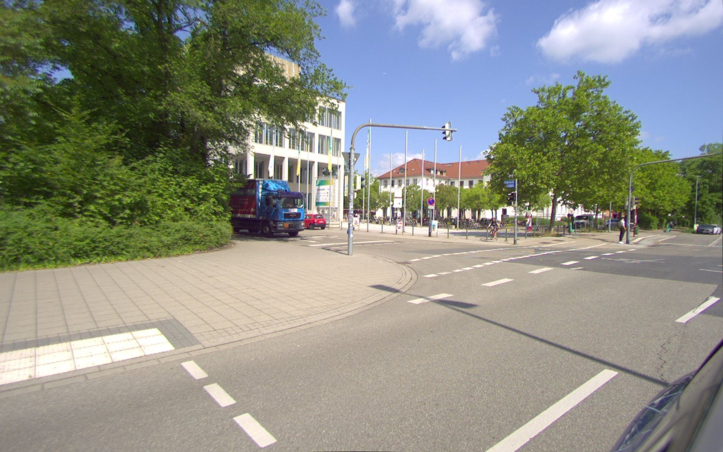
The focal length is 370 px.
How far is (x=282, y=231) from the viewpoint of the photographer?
2429 cm

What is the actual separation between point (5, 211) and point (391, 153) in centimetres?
4691

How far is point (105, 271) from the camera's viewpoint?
8508mm

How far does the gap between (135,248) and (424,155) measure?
4289 cm

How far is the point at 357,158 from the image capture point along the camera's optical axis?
1529 centimetres

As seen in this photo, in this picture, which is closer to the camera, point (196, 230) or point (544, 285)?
point (544, 285)

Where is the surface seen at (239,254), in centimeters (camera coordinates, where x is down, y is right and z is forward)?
(110, -408, 1297)

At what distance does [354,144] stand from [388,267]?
5.75 meters

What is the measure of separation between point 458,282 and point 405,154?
98.7ft

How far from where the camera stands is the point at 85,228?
32.2 ft

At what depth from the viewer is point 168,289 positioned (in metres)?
7.01

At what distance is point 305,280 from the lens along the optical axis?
8.55 meters

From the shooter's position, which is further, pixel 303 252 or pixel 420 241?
pixel 420 241

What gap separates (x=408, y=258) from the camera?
46.9 ft

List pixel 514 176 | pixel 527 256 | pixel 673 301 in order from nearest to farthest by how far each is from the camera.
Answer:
pixel 673 301
pixel 527 256
pixel 514 176

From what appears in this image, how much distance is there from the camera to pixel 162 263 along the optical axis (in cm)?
993

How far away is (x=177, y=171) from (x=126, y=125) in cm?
353

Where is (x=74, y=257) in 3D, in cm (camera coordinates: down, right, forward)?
(85, -691, 915)

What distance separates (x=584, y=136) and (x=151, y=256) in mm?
27155

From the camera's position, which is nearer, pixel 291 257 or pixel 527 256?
pixel 291 257

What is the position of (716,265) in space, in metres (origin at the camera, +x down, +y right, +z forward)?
(1.43, 12.07, 12.56)

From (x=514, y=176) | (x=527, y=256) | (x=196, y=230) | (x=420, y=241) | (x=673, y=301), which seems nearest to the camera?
(x=673, y=301)

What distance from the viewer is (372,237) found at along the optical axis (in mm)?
26668
